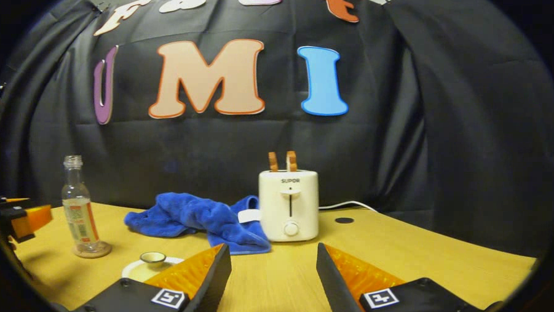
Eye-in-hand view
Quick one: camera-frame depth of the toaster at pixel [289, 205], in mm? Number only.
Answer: 396
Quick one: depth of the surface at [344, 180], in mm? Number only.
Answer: 649
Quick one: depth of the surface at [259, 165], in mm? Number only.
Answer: 639
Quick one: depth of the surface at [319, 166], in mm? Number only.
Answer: 645
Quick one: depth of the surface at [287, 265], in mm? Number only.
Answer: 296
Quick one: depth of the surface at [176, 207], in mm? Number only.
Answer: 420
